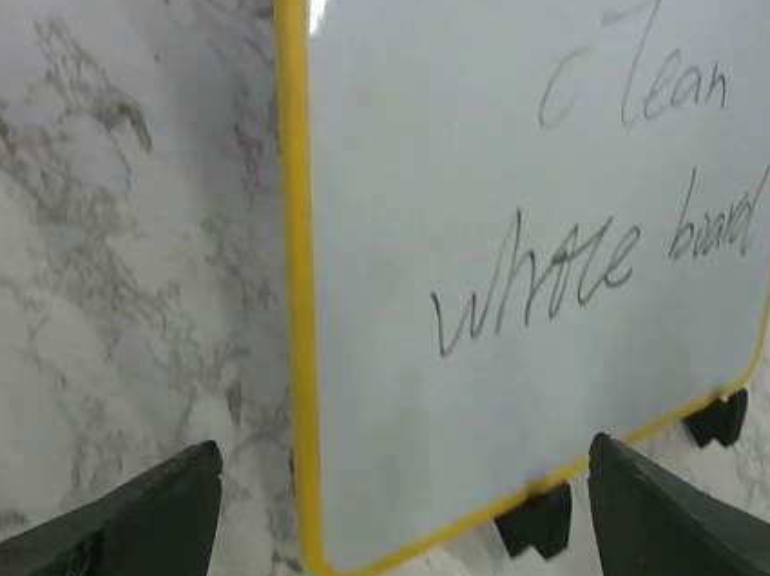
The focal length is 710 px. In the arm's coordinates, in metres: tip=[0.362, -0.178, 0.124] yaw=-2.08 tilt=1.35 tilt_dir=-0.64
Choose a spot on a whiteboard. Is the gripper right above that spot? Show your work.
Whiteboard: at (546, 241)
Going straight down, the gripper lands at: (235, 552)
Gap right in the picture ≈ 0.072 m
Gap up in the picture ≈ 0.096 m
Picture right, in the arm's axes = (cos(yaw), sin(yaw)) = (cos(-2.08), sin(-2.08)) = (-0.487, -0.873)
Picture up, in the arm's axes = (-sin(yaw), cos(yaw)) = (0.873, -0.487)
Move = gap right × picture right + gap up × picture up = 0.072 × (-0.487, -0.873) + 0.096 × (0.873, -0.487) = (0.049, -0.110) m
New position = tip + move = (0.362, -0.178) + (0.049, -0.110) = (0.411, -0.288) m
Length of the move = √(0.049² + (-0.110)²) = 0.120 m
Lined up (within 0.02 m)? 0.120 ≥ 0.02, so no
